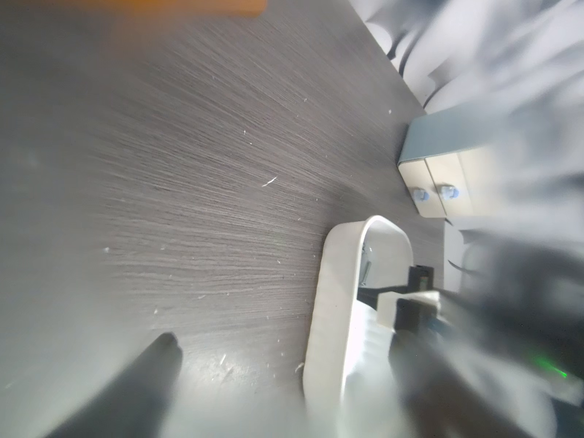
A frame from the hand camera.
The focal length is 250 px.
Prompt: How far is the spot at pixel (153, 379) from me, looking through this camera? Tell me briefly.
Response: I'd say 3.1 inches.

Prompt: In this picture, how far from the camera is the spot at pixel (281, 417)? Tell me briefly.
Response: Depth: 11.0 inches.

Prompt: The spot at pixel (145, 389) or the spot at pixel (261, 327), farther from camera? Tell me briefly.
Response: My answer is the spot at pixel (261, 327).

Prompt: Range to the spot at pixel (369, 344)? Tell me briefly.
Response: 15.3 inches, roughly.

